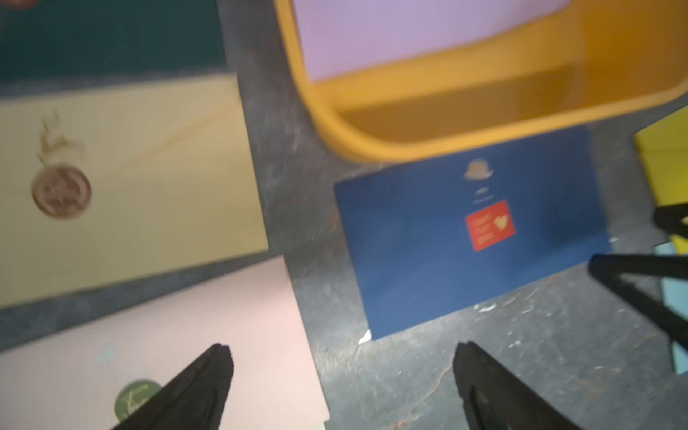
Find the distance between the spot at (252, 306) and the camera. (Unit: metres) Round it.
approximately 0.16 metres
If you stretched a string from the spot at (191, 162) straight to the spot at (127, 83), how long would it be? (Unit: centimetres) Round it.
approximately 6 centimetres
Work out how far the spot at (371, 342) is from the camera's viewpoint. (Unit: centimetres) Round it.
approximately 17 centimetres
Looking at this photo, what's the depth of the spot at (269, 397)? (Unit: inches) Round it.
approximately 6 inches
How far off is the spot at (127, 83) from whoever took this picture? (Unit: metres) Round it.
approximately 0.15 metres
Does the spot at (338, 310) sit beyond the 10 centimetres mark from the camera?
yep
